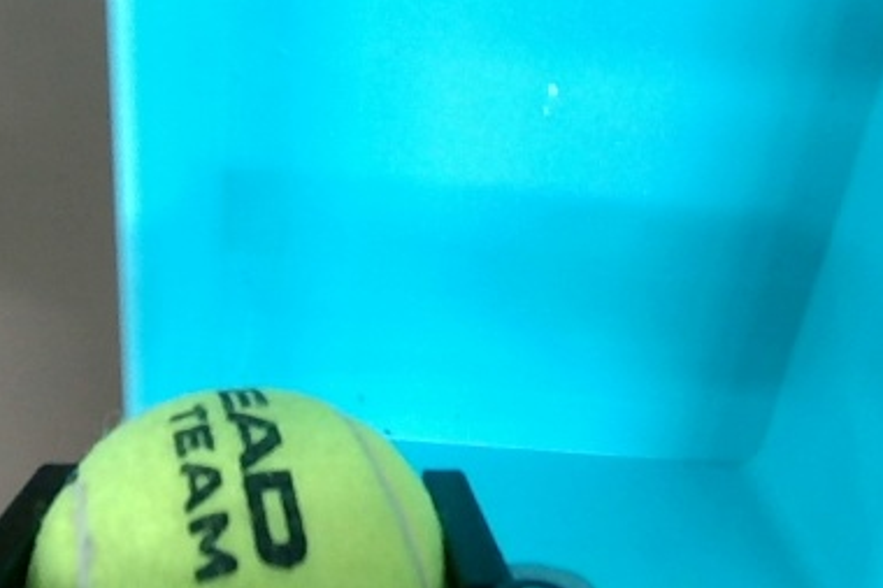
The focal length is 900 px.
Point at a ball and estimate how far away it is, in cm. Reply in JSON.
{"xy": [235, 575], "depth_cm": 11.3}
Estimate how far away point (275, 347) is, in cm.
34.4
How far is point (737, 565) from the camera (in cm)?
32.1
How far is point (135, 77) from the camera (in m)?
0.207
